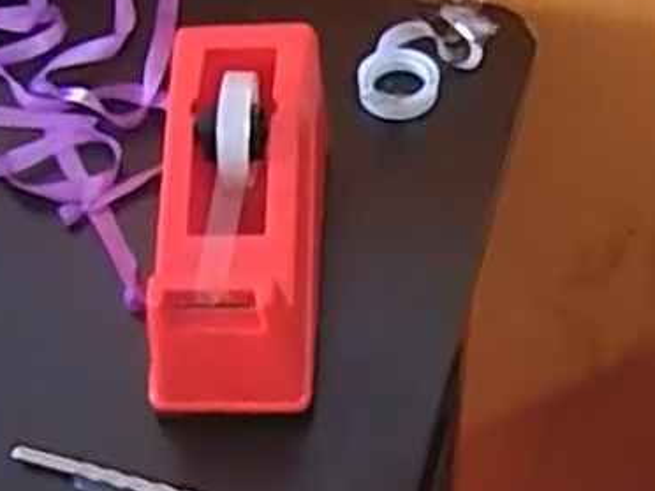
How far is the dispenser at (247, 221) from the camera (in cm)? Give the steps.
Edges: (245, 25), (228, 414)
Real size ~ 15.2 cm
Apparent size = sqrt((245 - 228)**2 + (414 - 25)**2) = 389 px
Focal length ~ 1150 px
Distance from the camera = focal length * real size / apparent size = 1150 * 15.2 / 389 = 44.9 cm
